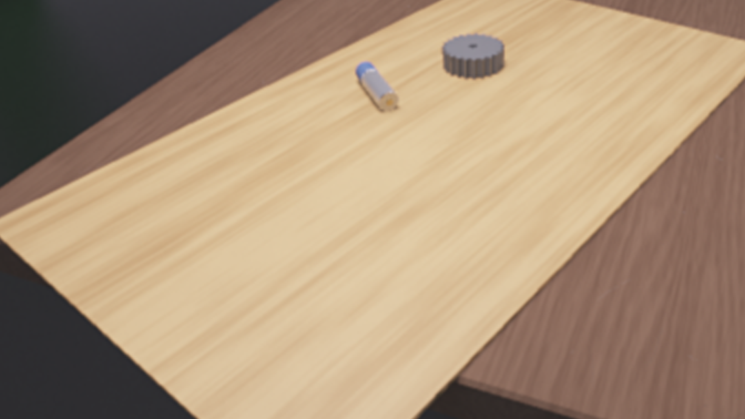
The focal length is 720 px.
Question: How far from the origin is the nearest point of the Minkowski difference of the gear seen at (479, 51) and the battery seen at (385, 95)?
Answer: 5cm

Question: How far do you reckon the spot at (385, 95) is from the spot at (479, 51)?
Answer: 8cm

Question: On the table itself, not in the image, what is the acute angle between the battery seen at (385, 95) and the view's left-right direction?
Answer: 71°

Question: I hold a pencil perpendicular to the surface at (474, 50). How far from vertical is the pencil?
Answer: 1°

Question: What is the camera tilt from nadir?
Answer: 52°

